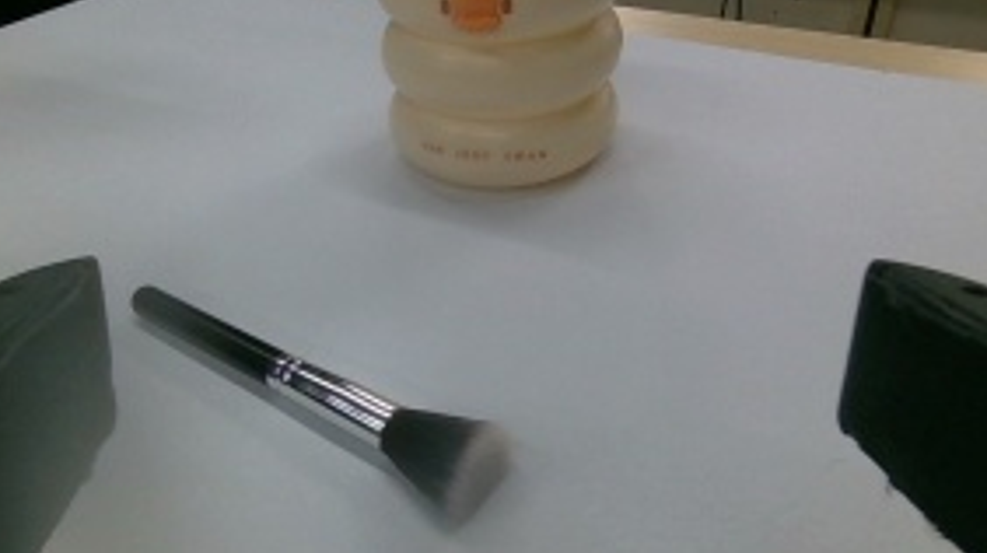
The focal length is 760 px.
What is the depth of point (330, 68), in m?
0.459
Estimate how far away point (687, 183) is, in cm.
31.6
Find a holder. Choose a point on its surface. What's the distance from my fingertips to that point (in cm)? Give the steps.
Where the fingertips would meet: pixel (465, 276), depth ≈ 11.2 cm
Holder: pixel (498, 43), depth ≈ 28.6 cm
Ahead = object depth - fingertip depth = 28.6 - 11.2 = 17.4 cm
Right of the fingertips ≈ 2.6 cm
Down from the fingertips ≈ -7.7 cm
Straight-line distance = sqrt(ahead^2 + right^2 + down^2) = sqrt(17.4^2 + 2.6^2 + (-7.7)^2) = 19.2 cm
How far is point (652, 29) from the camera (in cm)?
52.0
